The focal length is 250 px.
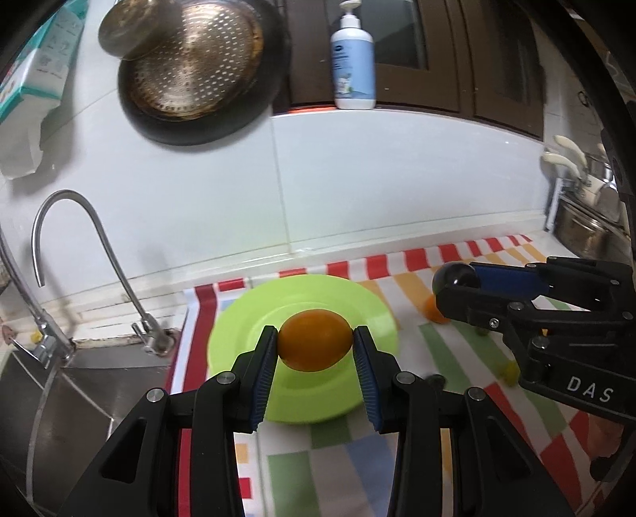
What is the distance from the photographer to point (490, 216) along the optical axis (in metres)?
0.417

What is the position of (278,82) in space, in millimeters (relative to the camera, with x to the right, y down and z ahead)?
(-44, -222, 225)

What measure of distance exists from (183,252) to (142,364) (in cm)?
18.3

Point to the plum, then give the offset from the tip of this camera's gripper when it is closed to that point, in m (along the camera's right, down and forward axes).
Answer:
(455, 276), offset (0.080, -0.031, -0.007)

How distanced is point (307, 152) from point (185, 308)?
296 mm

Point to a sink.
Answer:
[80,398]

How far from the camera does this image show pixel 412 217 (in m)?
0.384

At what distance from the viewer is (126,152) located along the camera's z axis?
9.02 inches

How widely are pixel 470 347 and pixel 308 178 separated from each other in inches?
11.90

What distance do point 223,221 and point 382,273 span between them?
0.254m

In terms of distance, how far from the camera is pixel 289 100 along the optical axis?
305mm

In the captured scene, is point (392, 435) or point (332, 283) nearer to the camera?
point (392, 435)

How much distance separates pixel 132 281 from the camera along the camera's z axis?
331mm

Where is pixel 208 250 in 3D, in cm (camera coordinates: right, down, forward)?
(-16.0, -2.9, 34.1)

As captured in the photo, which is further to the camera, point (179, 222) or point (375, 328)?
point (179, 222)

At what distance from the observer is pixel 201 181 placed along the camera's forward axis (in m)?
0.284

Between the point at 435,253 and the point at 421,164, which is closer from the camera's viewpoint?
the point at 421,164

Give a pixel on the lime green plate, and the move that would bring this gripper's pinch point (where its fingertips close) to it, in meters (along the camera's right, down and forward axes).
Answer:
[243,314], offset (-0.095, 0.024, 0.178)

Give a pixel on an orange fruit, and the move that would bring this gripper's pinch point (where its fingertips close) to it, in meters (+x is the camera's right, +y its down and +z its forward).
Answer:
(315, 339), offset (0.000, -0.002, -0.018)

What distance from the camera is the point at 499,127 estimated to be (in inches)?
14.44

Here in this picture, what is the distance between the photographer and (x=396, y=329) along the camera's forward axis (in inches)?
10.23
